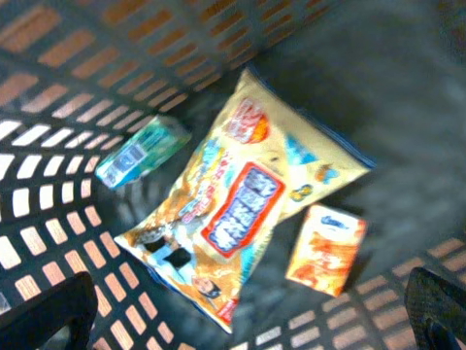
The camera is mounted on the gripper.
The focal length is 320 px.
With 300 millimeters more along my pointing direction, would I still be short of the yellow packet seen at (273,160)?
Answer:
no
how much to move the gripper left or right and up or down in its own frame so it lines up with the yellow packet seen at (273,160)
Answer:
Shift 15 millimeters right and 22 millimeters down.
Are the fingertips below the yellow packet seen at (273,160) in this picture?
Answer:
Yes.
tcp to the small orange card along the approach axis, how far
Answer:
Still 155 millimeters.
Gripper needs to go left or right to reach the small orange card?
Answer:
Hmm, right.
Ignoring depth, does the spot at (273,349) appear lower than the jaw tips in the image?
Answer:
Yes.
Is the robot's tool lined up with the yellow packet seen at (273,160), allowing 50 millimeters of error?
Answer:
yes
